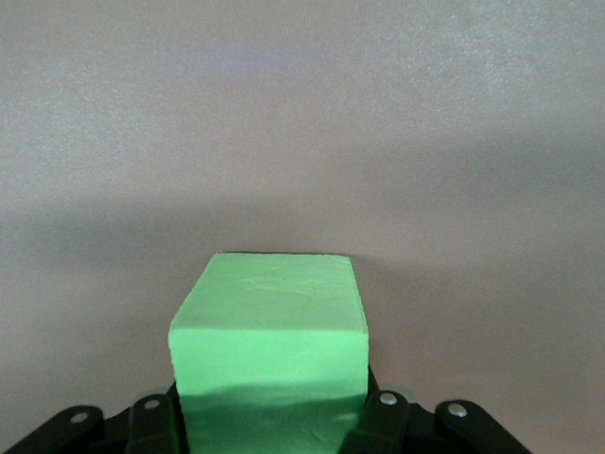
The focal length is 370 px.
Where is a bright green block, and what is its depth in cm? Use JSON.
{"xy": [267, 340], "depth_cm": 10.4}
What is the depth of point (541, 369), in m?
0.180
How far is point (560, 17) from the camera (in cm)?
14.4
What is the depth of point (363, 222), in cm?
16.5
